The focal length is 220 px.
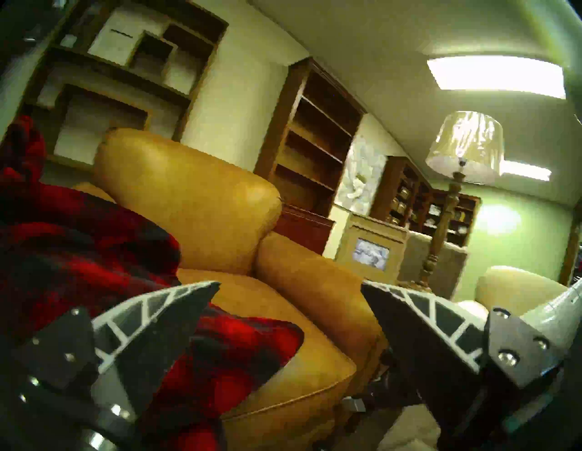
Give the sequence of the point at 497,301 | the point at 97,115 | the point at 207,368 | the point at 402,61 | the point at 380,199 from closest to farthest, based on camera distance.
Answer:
1. the point at 207,368
2. the point at 497,301
3. the point at 97,115
4. the point at 402,61
5. the point at 380,199

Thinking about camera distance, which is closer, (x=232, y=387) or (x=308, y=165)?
(x=232, y=387)

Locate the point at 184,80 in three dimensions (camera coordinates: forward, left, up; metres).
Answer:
(1.549, 0.809, 1.113)

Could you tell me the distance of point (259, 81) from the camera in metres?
1.896

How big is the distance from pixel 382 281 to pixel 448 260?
48.10 inches

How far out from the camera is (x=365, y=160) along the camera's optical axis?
10.062 ft

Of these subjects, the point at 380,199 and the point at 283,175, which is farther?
the point at 380,199

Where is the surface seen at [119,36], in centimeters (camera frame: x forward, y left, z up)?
(113.3, 118.1, 130.7)

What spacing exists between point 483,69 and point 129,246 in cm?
243.8

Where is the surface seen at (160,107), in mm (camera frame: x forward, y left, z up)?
(1524, 976, 881)

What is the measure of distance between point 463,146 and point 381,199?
263.6 cm

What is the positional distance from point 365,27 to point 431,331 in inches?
93.06

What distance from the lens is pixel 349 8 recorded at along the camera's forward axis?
1440 millimetres

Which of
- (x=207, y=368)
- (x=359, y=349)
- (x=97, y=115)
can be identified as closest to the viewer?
(x=207, y=368)

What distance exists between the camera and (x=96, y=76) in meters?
1.185

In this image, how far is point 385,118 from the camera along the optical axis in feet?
9.716

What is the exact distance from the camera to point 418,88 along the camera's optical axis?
2129 millimetres

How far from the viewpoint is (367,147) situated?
3.009 meters

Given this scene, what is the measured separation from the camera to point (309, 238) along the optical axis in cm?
224.8

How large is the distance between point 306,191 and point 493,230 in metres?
3.329

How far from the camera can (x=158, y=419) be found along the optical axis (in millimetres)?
190

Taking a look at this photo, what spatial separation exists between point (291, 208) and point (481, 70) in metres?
1.994

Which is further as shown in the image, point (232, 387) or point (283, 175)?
point (283, 175)
